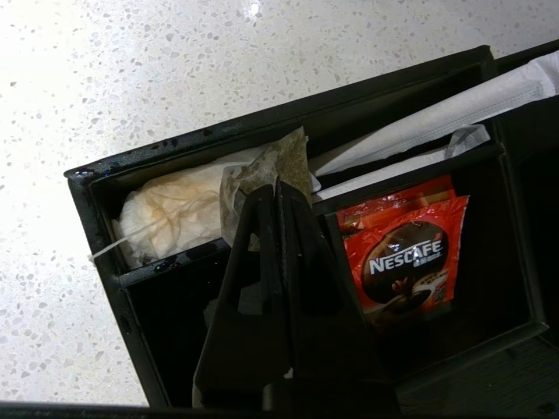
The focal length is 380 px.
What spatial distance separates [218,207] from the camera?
0.404 feet

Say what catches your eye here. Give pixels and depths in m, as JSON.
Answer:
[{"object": "tea bag", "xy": [272, 166], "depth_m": 0.129}, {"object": "red coffee sachet", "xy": [406, 256], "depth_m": 0.174}, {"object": "black organizer box", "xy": [103, 198], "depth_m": 0.116}]

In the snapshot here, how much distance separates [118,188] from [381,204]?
104mm

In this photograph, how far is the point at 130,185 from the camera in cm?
12.1

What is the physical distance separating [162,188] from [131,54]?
0.429 ft

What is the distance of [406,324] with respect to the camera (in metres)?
0.198

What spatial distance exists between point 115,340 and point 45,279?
0.049m

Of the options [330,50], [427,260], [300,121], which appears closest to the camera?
[300,121]

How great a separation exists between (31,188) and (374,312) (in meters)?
0.189

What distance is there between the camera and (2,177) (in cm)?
18.9

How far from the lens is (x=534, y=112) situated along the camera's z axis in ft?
0.816

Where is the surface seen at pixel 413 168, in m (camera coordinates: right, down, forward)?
(0.057, -0.018, 0.169)

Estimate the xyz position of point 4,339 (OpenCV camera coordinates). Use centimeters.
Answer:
(-14.0, 6.6, 17.8)

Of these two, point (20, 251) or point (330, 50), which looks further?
point (330, 50)

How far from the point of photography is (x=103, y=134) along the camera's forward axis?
20.3 centimetres

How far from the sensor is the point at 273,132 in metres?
0.131

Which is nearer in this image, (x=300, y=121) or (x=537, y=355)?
(x=300, y=121)

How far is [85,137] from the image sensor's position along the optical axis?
0.201 m
